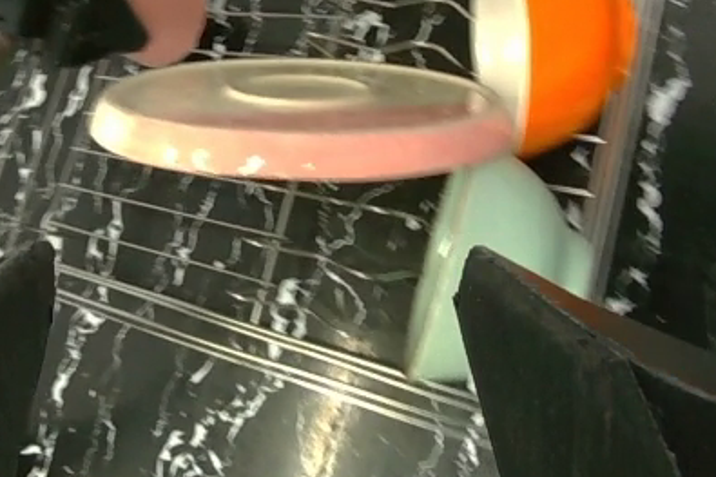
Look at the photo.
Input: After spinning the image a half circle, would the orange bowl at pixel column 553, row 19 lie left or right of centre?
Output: Left
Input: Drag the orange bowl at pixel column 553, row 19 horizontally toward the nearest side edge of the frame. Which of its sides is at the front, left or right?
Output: Right
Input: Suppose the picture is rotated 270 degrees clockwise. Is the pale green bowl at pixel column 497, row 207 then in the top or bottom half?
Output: Top
